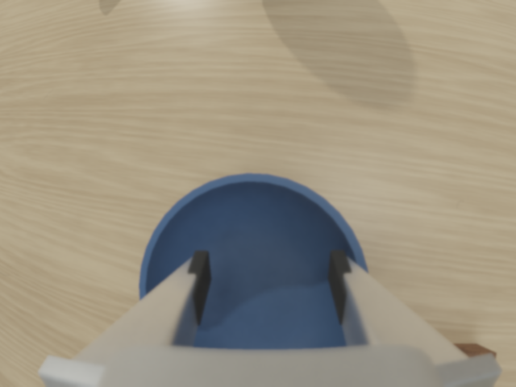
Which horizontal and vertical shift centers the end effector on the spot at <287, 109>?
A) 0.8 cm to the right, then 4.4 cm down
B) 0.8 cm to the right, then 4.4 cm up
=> B)
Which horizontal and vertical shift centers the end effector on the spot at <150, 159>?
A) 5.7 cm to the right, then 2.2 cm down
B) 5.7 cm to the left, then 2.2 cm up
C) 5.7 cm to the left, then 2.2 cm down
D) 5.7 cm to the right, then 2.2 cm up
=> B)
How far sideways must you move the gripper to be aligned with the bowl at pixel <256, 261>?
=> 0.5 cm to the left
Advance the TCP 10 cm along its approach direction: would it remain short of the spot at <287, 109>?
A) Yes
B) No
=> B)
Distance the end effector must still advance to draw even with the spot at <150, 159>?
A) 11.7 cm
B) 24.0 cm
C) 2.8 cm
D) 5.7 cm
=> D)
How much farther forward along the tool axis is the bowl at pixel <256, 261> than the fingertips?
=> 2.0 cm
